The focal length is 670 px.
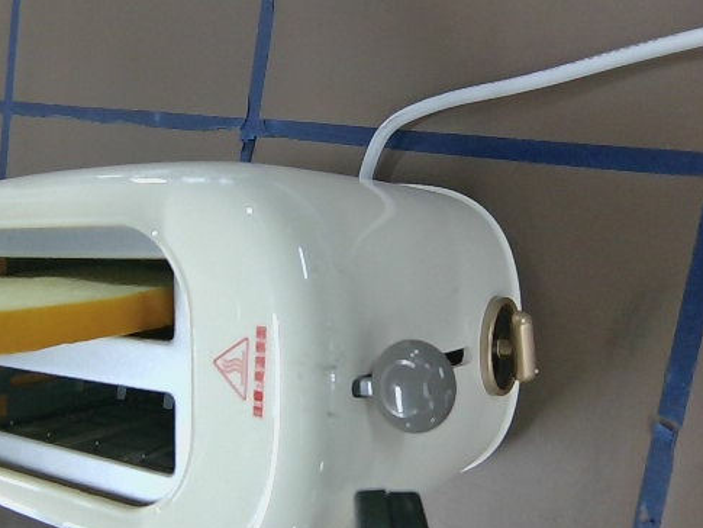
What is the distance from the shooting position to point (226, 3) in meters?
0.399

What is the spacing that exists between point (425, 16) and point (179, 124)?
17.0 cm

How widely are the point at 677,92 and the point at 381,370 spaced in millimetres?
182

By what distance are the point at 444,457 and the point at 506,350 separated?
0.053 m

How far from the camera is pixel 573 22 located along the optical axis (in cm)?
29.7

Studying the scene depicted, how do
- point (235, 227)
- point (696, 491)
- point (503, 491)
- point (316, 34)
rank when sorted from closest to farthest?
point (235, 227), point (696, 491), point (503, 491), point (316, 34)

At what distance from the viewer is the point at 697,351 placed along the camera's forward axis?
27.0 centimetres

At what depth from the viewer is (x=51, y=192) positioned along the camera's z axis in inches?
8.98

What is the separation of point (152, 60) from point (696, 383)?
0.357 meters

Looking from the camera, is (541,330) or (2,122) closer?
(541,330)

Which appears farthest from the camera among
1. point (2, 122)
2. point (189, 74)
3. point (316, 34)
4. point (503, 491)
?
point (2, 122)

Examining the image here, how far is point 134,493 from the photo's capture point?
215mm

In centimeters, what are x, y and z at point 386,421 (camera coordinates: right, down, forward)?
(1.0, 4.6, 19.5)

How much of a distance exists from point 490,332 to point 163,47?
0.291 metres

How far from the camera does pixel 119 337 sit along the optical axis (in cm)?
21.8

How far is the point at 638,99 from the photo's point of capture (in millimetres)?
282

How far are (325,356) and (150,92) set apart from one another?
1.025 feet

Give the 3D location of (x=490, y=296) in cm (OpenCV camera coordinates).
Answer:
(5.4, 1.3, 26.5)

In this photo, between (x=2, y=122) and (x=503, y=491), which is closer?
(x=503, y=491)

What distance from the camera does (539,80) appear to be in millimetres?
300

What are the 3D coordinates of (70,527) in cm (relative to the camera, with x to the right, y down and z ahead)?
(-9.6, 9.0, 22.5)

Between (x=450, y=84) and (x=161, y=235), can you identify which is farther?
(x=450, y=84)

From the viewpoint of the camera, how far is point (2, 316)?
18.6 cm
